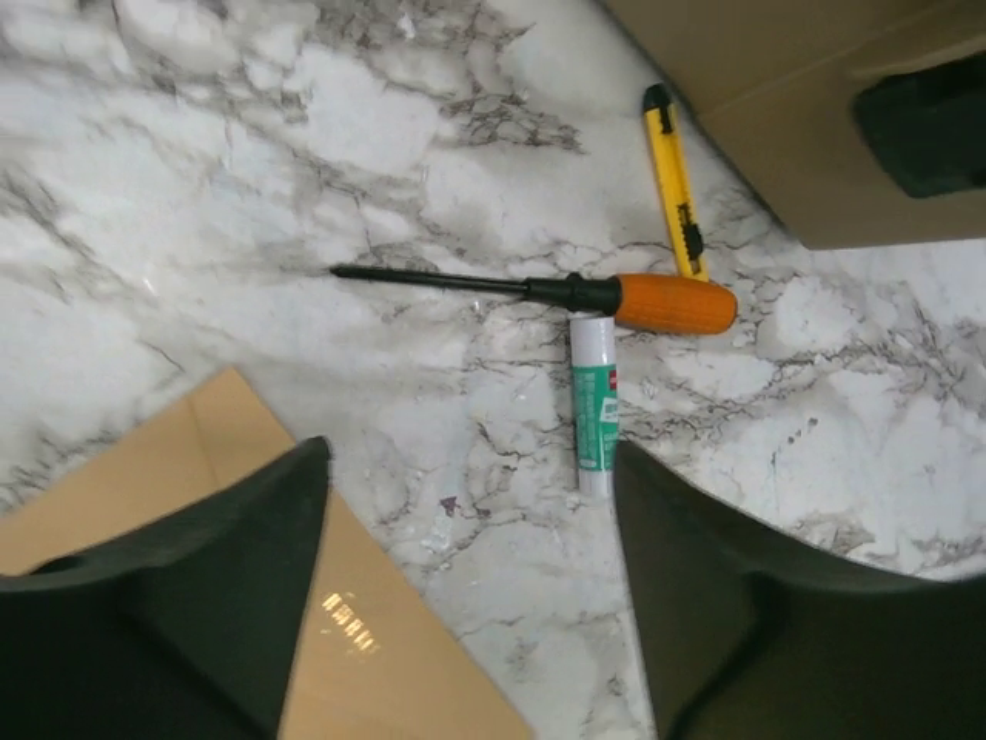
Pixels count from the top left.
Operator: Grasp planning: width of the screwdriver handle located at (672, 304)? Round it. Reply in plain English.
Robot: Best guess: 1 inch.
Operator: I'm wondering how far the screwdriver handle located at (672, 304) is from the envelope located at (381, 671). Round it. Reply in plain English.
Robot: Roughly 8 inches.
